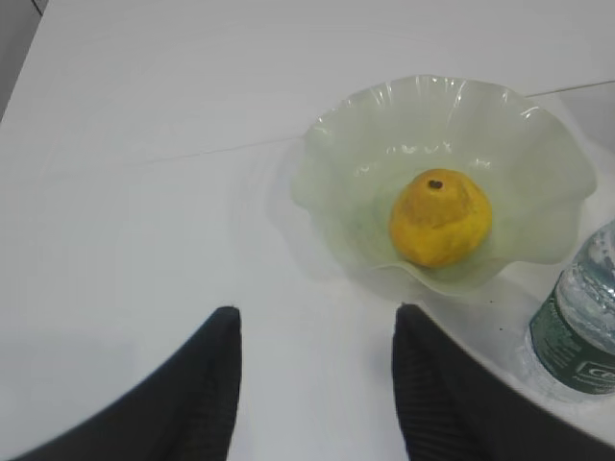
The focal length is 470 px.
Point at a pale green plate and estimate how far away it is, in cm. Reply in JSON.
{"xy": [400, 129], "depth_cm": 43.1}
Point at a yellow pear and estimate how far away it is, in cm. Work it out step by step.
Location: (440, 215)
Edges: (402, 255), (474, 183)
Size in pixels = √((474 - 402)² + (255 - 183)²) = 102 px
Real size ≈ 7.3 cm
Depth = focal length · real size / size in pixels = 470 · 7.3 / 102 = 33.6 cm
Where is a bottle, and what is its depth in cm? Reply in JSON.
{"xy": [571, 331], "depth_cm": 24.7}
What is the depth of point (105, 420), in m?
0.072
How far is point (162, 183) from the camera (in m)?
0.458
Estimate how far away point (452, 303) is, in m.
0.348
